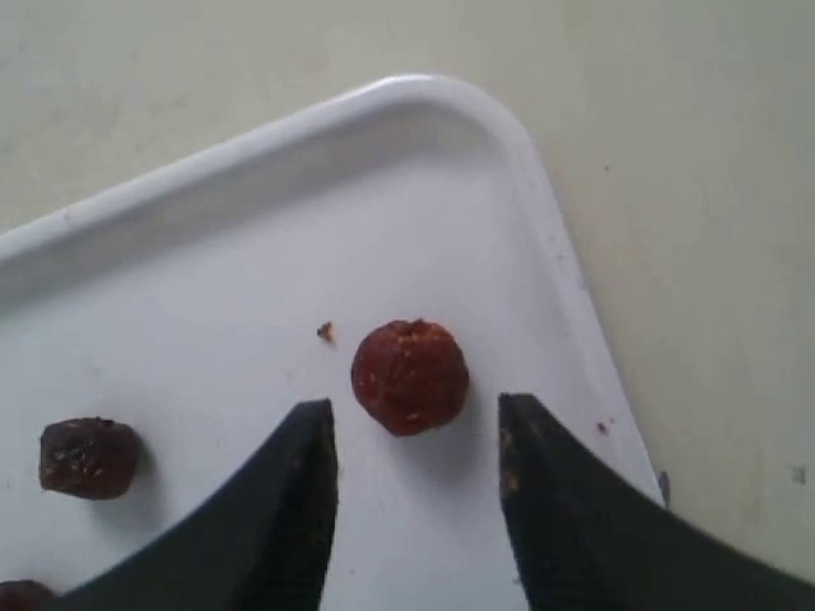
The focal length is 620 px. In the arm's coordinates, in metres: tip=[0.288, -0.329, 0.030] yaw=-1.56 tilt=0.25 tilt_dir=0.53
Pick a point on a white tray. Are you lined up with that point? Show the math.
White tray: at (166, 302)
Spot straight below the gripper: (424, 405)
Offset right in the image: about -0.074 m
Offset up in the image: about 0.018 m
Image right, in the arm's axes = (cos(yaw), sin(yaw)) = (cos(-1.56), sin(-1.56)) = (0.011, -1.000)
Image up, in the arm's axes = (-sin(yaw), cos(yaw)) = (1.000, 0.011)
Move = offset right * image right + offset up * image up = -0.074 * (0.011, -1.000) + 0.018 * (1.000, 0.011) = (0.017, 0.074) m
New position = tip + move = (0.288, -0.329) + (0.017, 0.074) = (0.305, -0.255) m
Length of the move = sqrt(0.017^2 + 0.074^2) = 0.076 m
Lined up (within 0.02 m)? 0.076 >= 0.02, so no
